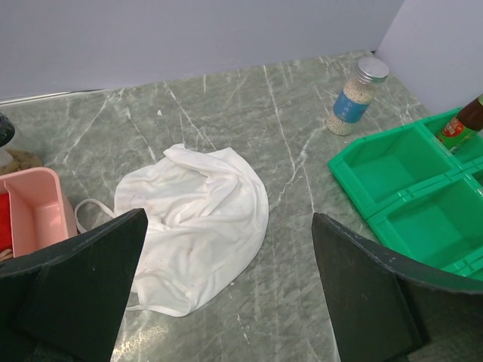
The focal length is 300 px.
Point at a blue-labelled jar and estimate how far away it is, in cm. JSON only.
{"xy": [370, 73], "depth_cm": 49.4}
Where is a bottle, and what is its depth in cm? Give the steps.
Pixel: (465, 124)
Edge pixels: (457, 113), (474, 133)
Size in the image = sqrt((474 - 457)^2 + (133 - 113)^2) = 26 px
Actual size: about 4.9 cm
Depth = focal length * actual size / size in the image = 300 * 4.9 / 26 = 56.5 cm
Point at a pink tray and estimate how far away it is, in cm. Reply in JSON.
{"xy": [42, 220], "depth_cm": 43.6}
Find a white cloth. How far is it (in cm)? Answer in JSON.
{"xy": [204, 201], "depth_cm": 46.3}
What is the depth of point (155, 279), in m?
0.398
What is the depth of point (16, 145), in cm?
43.2
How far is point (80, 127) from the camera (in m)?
0.541
